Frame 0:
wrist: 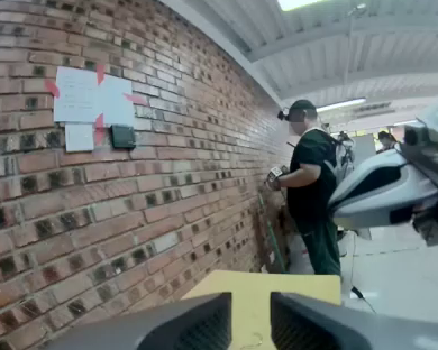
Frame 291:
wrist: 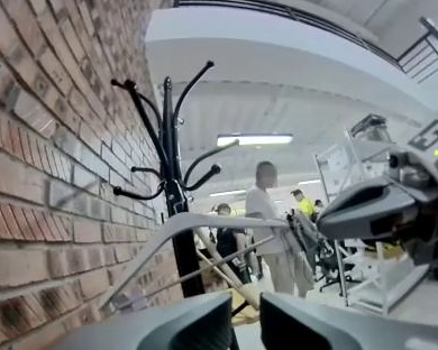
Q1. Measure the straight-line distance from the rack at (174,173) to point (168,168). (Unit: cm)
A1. 1.7

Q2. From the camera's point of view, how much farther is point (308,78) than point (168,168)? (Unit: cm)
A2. 125.7

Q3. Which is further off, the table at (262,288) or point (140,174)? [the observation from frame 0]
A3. point (140,174)

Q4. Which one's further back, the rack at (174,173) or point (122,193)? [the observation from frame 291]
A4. rack at (174,173)

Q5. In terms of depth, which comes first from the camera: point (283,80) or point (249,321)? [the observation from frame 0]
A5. point (249,321)

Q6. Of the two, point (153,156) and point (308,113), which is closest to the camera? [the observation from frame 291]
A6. point (153,156)

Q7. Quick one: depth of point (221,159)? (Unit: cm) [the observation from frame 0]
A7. 112.5

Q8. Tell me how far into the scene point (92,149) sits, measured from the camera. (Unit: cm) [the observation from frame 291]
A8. 43.6

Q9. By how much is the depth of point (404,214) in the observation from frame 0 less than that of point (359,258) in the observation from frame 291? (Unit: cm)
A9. 133.1

